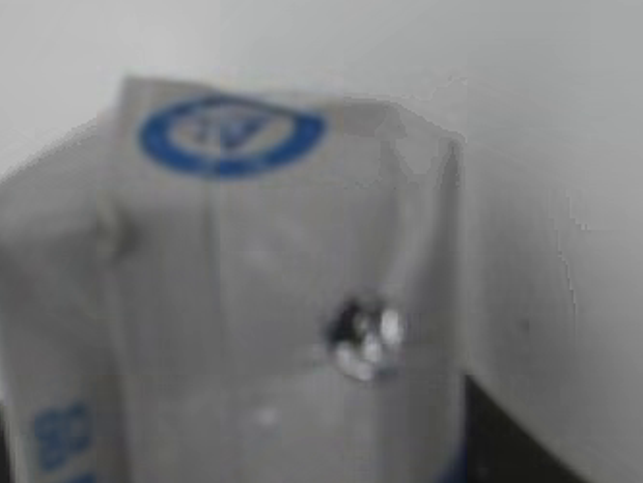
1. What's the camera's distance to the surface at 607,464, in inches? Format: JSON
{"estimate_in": 10.1}
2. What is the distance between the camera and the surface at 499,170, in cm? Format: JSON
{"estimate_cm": 25.2}
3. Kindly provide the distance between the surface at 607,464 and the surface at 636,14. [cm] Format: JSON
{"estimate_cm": 11.5}
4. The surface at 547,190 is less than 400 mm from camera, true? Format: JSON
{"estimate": true}
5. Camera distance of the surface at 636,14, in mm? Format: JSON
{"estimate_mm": 251}
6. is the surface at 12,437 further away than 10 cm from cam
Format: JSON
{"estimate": false}
